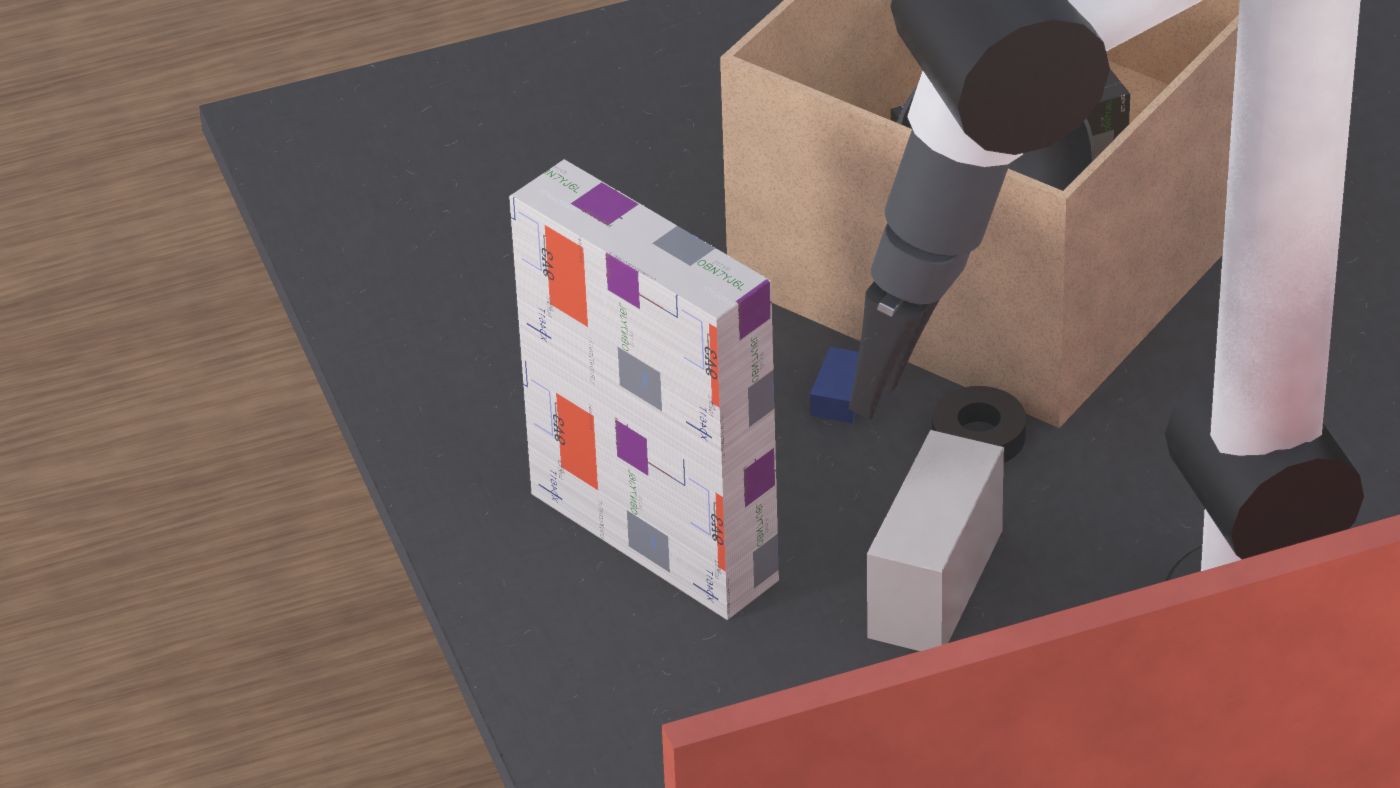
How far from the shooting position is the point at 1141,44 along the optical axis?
3717 millimetres

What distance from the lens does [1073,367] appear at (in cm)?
340.8

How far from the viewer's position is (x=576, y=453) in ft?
10.883

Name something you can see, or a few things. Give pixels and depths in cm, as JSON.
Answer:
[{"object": "block", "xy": [835, 386], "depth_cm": 343.8}, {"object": "box", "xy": [648, 386], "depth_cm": 320.2}]

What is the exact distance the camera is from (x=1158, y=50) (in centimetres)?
370.9

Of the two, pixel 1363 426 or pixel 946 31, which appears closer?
pixel 946 31

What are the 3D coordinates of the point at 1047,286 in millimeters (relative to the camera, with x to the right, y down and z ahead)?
(251, -78, 3347)

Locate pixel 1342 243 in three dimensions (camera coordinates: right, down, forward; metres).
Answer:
(0.497, -0.116, 3.576)

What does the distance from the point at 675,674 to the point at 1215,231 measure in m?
0.597

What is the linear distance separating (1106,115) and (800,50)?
25.3cm

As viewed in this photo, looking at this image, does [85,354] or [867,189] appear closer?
[867,189]

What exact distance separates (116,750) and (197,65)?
1027 mm

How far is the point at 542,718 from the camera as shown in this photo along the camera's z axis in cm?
322.3

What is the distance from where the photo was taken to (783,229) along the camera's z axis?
3.486 metres

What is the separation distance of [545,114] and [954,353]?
0.460m

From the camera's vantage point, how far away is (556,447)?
3333 mm

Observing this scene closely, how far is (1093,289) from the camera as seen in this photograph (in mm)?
3384
